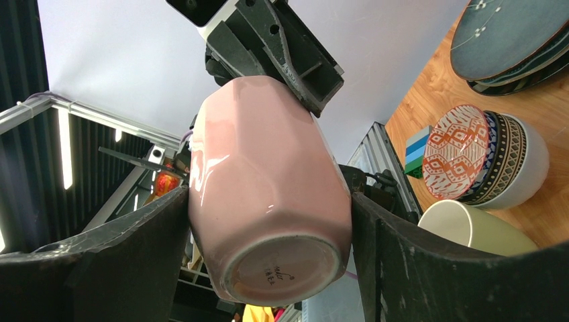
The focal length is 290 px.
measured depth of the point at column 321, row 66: 22.0 cm
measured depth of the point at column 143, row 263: 9.7 cm
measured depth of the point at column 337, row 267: 12.0 cm
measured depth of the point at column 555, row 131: 33.3 cm
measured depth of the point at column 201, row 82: 79.5 cm
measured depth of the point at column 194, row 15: 23.6 cm
